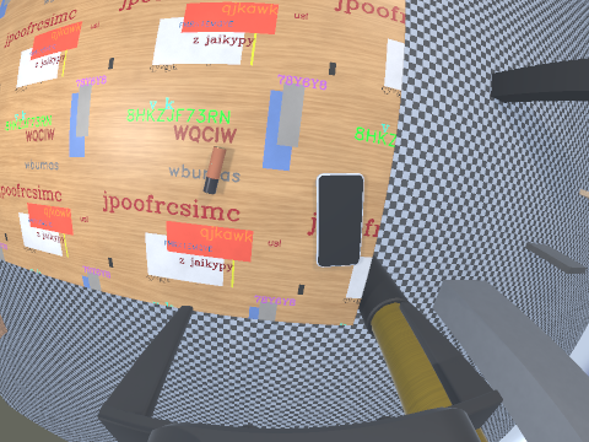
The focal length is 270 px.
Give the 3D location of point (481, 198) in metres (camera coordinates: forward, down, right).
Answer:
(1.345, -0.132, 1.104)

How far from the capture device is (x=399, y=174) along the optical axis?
128.1 centimetres

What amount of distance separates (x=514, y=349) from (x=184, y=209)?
4.475 ft

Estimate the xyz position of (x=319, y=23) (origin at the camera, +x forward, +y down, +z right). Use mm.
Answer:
(314, -277, 40)

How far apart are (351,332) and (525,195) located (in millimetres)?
1472

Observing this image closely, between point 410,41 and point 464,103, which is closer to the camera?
point 410,41

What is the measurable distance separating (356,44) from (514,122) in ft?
5.210

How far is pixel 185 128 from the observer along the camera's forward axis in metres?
0.348

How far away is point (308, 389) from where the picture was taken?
1704 mm

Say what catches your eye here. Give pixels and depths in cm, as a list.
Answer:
- phone [339, 219]: 39.2 cm
- battery [214, 170]: 35.1 cm

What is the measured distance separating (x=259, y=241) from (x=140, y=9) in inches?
16.52

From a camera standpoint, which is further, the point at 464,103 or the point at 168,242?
the point at 464,103

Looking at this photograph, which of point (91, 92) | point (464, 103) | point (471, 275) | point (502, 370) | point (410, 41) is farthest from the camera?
point (471, 275)

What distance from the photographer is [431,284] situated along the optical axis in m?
1.488

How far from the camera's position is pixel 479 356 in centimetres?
102.1

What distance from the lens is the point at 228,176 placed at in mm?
373

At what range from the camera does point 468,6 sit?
3.290 ft

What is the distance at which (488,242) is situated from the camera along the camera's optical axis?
143.6 cm
